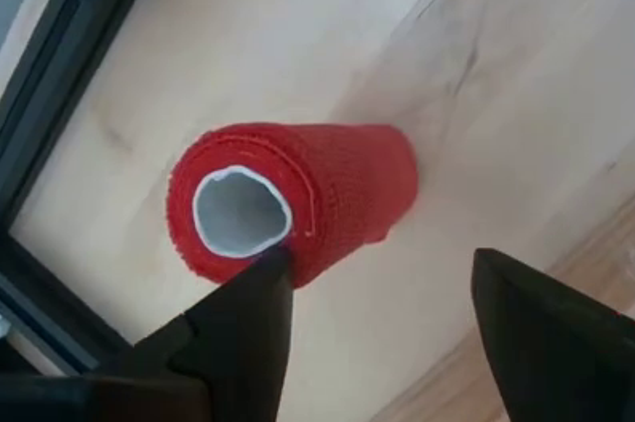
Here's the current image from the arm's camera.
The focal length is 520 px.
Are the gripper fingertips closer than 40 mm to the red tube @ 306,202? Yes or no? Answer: yes
